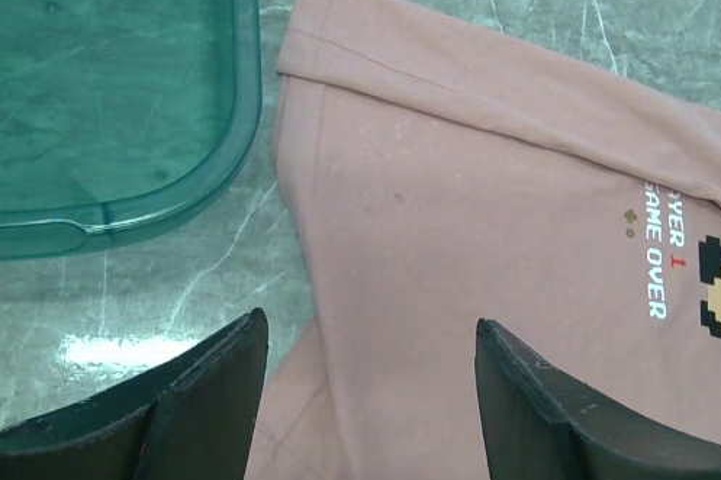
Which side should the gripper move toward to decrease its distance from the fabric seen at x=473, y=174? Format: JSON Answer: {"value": "right"}
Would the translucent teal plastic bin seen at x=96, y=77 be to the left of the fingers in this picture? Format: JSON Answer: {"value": true}
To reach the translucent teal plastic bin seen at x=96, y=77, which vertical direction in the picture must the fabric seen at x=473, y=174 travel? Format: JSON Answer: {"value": "up"}
